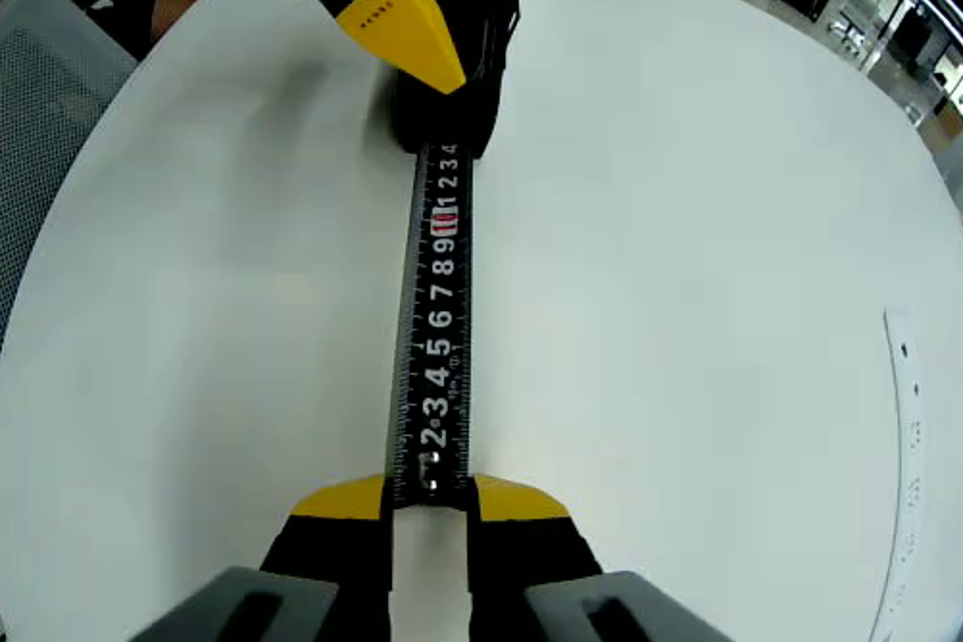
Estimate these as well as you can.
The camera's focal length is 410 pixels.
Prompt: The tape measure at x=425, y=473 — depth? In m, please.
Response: I'd estimate 0.113 m.

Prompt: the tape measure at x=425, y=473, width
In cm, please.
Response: I'd estimate 2.3 cm.

